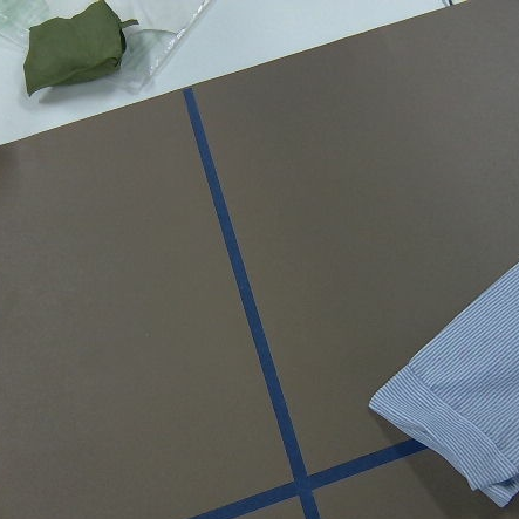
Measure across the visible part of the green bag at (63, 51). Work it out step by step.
Actual size ≈ 12.8 cm
Opposite edges: (24, 66), (121, 31)
Size in the image = √((121 − 24)² + (66 − 31)²) = 103 px
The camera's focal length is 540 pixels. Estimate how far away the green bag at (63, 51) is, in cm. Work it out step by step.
Depth = focal length × actual size / size in the image = 540 × 12.8 / 103 = 67.1 cm
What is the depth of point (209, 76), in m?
0.691
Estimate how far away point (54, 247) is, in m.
0.487
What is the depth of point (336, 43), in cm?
55.9
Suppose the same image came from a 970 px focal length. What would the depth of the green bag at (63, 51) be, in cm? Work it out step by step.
Depth = focal length × actual size / size in the image = 970 × 12.8 / 103 = 120.5 cm
